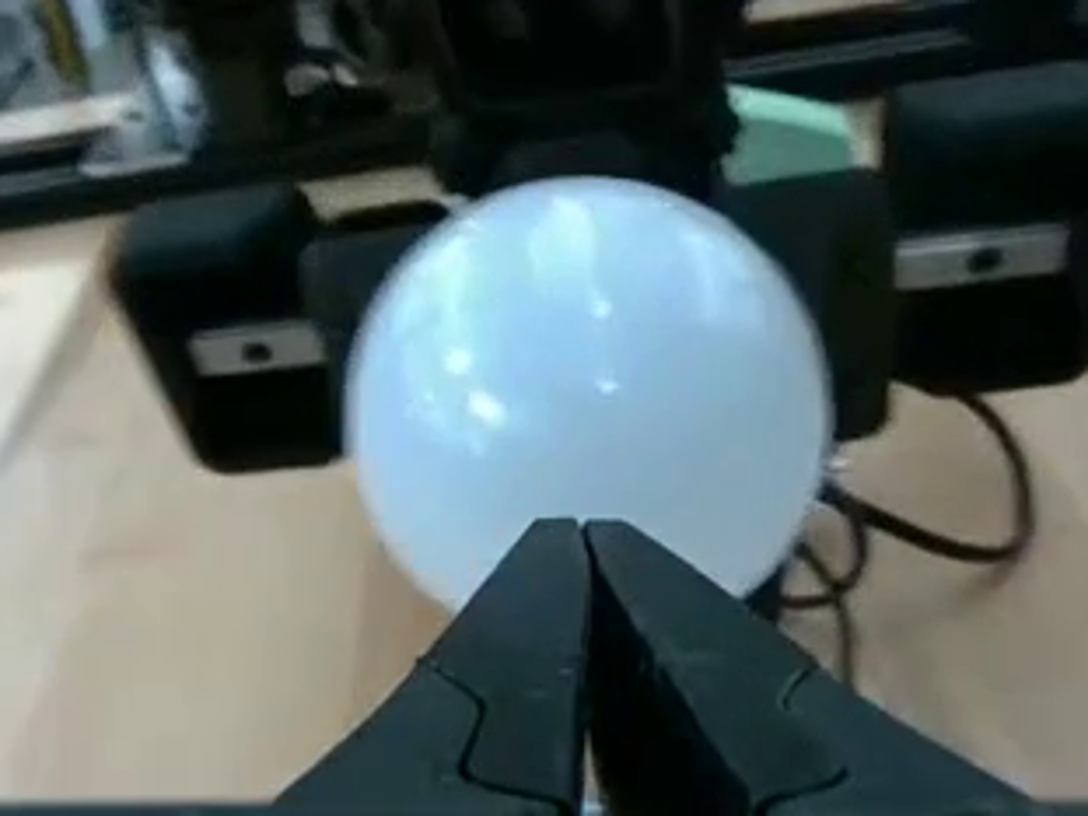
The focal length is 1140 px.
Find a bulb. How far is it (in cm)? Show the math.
Position in the image: (589, 362)
Edge pixels: (349, 401), (824, 378)
Apparent size = √((824 − 349)² + (401 − 378)²) = 476 px
Real size ≈ 5.4 cm
Depth = focal length × real size ÷ apparent size = 1140 × 5.4 ÷ 476 = 12.9 cm
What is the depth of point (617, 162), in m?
0.208
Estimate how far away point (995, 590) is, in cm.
27.5
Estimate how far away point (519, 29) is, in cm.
19.4
